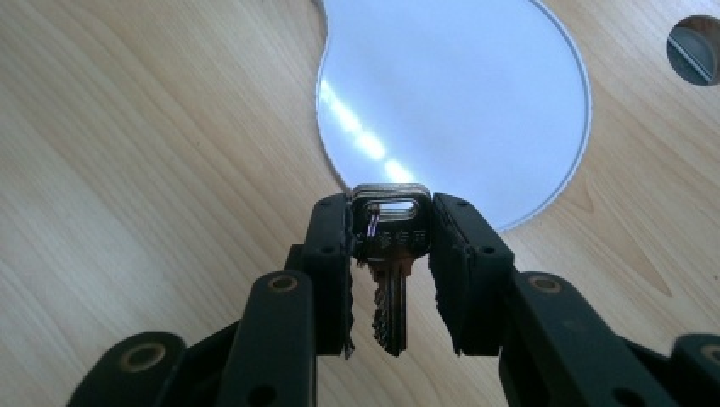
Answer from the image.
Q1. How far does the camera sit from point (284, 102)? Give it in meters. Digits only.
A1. 0.234

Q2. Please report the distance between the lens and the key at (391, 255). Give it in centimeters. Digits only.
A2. 10.4

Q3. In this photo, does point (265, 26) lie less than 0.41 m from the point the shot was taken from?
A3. Yes

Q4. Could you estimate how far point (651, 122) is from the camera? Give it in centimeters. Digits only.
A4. 23.9

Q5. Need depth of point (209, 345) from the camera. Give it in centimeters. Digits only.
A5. 6.4

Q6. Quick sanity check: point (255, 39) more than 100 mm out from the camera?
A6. Yes

